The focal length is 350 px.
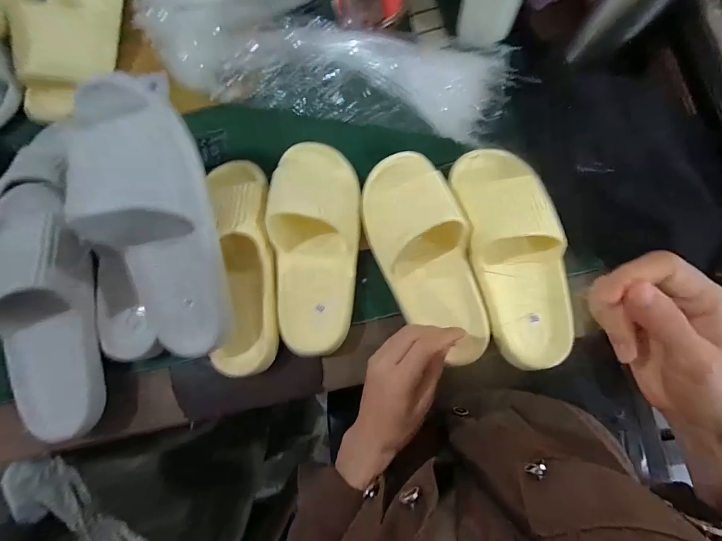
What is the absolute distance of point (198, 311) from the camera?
0.371m

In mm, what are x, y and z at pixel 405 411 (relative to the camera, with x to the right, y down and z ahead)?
(39, 122, 302)

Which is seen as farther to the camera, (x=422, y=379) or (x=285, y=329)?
(x=285, y=329)

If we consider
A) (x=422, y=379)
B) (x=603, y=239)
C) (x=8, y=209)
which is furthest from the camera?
(x=8, y=209)

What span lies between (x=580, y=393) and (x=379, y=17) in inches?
24.89

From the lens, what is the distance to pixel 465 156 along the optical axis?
0.410 m

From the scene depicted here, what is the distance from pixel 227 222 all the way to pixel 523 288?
330mm

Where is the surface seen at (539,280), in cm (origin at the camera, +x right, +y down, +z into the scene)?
(19.9, 1.2, 38.7)

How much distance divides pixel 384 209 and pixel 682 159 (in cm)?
30.8

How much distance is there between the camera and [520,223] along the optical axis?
38.7cm

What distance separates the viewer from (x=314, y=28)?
0.469 m

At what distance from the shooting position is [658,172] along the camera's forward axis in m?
0.347

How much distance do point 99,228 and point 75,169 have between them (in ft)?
0.171

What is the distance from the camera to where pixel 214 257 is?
1.183 ft

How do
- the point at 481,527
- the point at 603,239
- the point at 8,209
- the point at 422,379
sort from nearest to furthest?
the point at 481,527 → the point at 422,379 → the point at 603,239 → the point at 8,209

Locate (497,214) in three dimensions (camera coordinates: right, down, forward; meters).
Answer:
(0.155, -0.064, 0.395)

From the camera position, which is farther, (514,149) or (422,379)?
(514,149)

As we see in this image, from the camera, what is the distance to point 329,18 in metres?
0.470

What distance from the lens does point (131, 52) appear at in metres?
0.474

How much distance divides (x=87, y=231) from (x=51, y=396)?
210 millimetres

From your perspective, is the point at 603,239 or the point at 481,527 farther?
the point at 603,239

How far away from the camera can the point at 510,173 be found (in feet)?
1.297

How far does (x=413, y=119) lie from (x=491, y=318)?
0.858 ft
